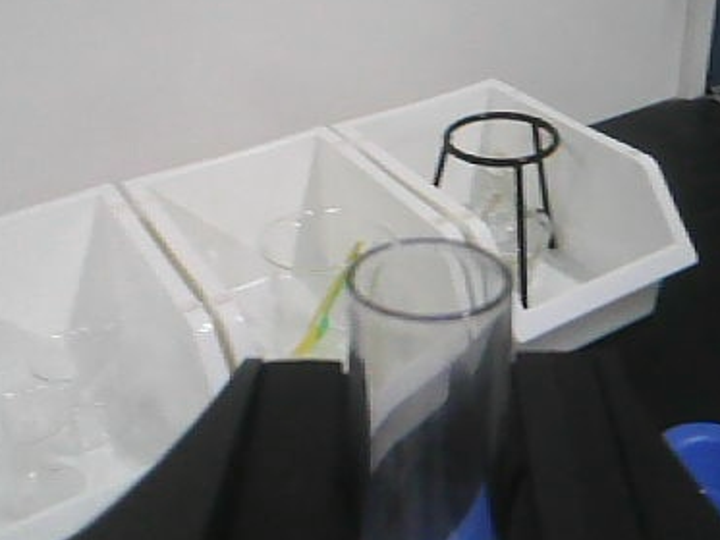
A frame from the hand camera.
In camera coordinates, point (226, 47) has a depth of 712 mm.
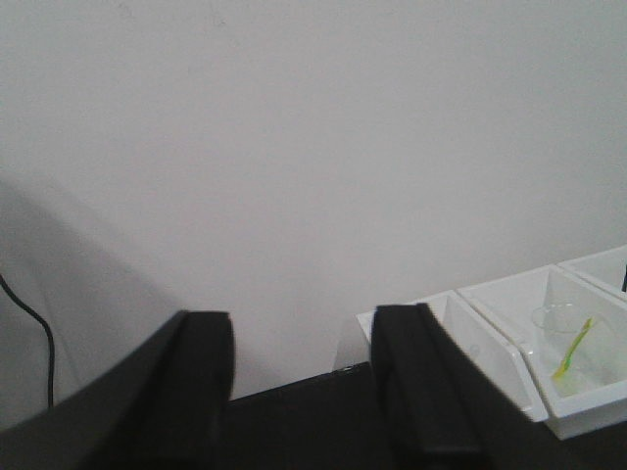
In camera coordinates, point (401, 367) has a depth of 89 mm.
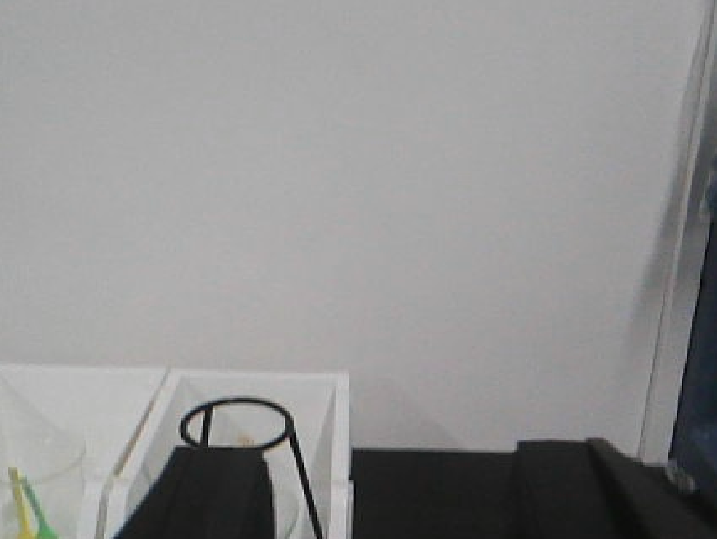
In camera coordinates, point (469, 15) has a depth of 695 mm.
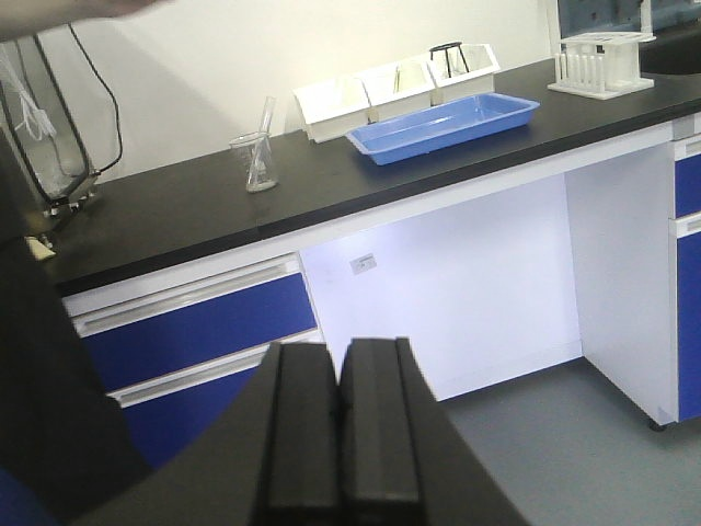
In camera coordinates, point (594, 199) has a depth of 1185 mm.
